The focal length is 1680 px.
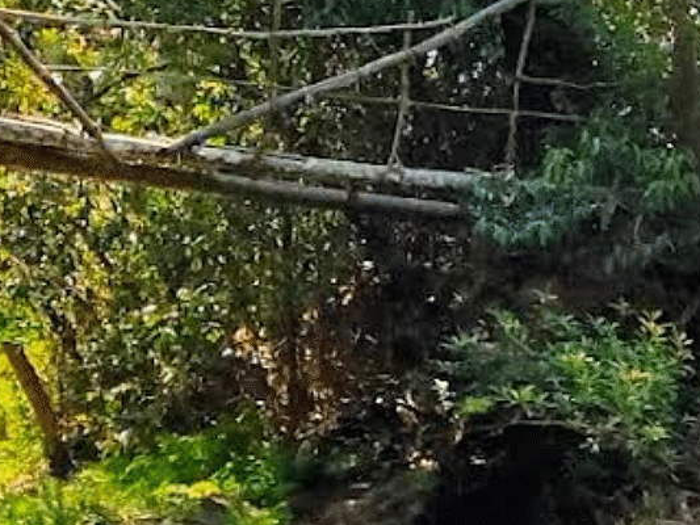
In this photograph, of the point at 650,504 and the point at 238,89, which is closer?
the point at 650,504

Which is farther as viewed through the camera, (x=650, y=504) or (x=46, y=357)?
(x=46, y=357)

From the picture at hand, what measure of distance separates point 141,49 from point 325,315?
1.93 metres

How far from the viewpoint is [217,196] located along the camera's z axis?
9.48 metres

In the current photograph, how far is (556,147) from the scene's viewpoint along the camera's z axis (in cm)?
903

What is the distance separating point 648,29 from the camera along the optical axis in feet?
30.0

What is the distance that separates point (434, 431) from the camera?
9271mm

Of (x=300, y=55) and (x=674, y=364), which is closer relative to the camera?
(x=674, y=364)

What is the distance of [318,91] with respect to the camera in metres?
7.74

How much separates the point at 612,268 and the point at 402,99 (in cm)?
142

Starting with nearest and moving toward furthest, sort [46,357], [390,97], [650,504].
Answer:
[650,504]
[390,97]
[46,357]

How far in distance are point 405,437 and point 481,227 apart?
150 centimetres

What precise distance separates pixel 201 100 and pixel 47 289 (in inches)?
73.1

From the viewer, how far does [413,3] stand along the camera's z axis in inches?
366

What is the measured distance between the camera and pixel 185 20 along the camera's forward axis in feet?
31.3

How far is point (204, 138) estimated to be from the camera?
7661mm

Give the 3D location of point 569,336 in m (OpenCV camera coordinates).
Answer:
(1.09, 0.37, 8.37)

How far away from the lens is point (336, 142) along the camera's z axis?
9.89m

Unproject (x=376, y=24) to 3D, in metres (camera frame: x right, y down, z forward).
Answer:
(0.15, -1.33, 9.34)

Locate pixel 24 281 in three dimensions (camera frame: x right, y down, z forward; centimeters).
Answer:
(-207, 12, 1066)

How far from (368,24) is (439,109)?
78cm

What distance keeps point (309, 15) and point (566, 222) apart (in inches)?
78.3

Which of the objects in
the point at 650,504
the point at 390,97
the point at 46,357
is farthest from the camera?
the point at 46,357
